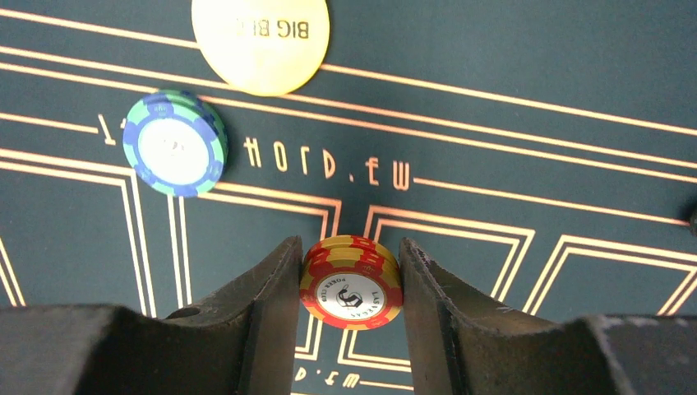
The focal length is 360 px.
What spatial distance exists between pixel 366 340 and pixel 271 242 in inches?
3.19

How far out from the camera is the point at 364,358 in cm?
21.0

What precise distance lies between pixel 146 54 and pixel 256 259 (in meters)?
0.099

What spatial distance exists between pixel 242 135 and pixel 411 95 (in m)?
0.070

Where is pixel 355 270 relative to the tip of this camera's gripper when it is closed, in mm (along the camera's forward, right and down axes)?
(-18, 2, -1)

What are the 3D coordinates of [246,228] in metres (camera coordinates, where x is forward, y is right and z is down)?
(0.168, -0.051, 0.012)

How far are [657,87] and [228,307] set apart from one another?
0.167 m

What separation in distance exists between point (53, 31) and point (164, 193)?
2.78 inches

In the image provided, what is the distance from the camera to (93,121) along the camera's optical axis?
0.145m

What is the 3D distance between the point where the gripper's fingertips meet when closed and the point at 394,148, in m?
0.052

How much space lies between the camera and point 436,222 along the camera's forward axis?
0.165 m

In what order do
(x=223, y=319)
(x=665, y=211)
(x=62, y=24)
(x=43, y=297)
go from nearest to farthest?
(x=223, y=319)
(x=62, y=24)
(x=665, y=211)
(x=43, y=297)

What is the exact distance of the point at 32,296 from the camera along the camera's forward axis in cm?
19.2

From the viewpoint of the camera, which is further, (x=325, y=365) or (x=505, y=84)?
(x=325, y=365)

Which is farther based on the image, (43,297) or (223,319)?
(43,297)

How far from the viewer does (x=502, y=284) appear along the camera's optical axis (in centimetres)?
18.2

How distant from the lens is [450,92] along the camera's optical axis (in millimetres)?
137

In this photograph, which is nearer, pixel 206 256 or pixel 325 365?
pixel 206 256

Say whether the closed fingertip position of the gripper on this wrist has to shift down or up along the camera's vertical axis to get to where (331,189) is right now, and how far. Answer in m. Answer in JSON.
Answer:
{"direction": "up", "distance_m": 0.032}

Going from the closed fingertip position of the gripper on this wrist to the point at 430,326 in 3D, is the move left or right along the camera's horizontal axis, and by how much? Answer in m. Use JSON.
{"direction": "right", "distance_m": 0.021}

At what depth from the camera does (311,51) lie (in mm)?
127

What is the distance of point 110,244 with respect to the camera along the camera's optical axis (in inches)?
6.86

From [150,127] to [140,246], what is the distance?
0.069 m

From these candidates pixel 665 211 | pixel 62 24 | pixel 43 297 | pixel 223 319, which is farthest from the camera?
pixel 43 297

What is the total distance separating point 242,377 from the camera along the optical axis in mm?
67

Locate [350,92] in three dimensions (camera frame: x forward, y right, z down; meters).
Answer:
(0.138, -0.002, -0.042)

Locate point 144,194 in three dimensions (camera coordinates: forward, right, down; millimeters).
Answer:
(161, -96, -4)
